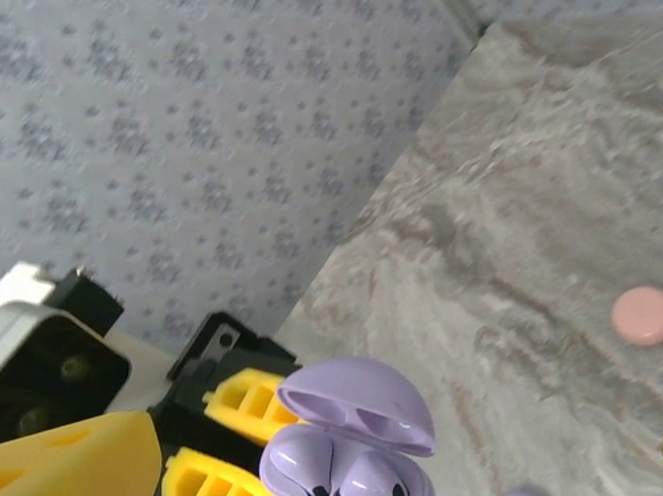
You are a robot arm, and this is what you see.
The sideways correction needed to align the end effector with the pale pink round case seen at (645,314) is nineteen centimetres to the right.
Ignoring sideways offset, the pale pink round case is ahead of the fingertips along the gripper's axis by twenty-seven centimetres.
